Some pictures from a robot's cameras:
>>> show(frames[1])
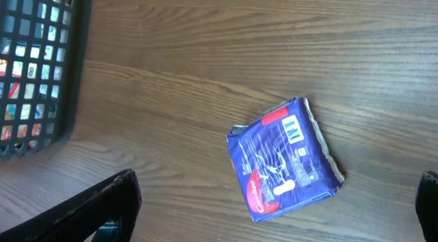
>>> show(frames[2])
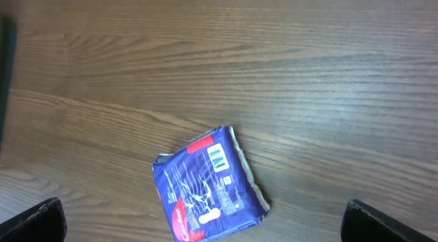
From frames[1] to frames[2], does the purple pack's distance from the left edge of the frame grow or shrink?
shrink
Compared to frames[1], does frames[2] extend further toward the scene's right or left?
right
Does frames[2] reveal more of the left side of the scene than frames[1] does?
no
